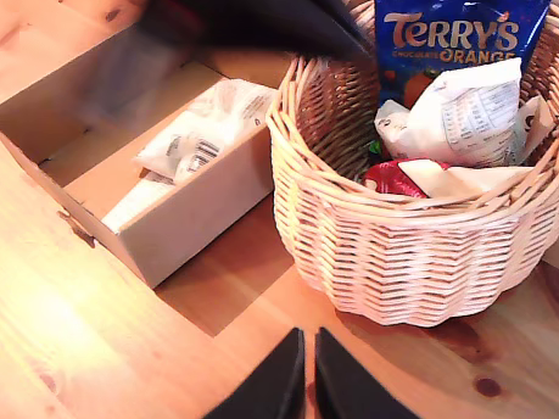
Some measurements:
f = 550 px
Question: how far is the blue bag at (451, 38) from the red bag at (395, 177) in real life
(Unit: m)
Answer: That's roughly 0.108 meters.

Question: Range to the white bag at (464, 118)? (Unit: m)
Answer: Looks like 0.299 meters.

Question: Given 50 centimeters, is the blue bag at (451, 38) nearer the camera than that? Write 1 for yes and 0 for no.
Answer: 1

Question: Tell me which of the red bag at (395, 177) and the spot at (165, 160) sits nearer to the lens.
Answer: That would be the red bag at (395, 177).

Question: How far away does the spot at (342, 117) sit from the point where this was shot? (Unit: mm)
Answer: The depth is 382 millimeters.

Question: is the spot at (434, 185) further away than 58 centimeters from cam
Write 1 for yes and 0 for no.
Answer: 0

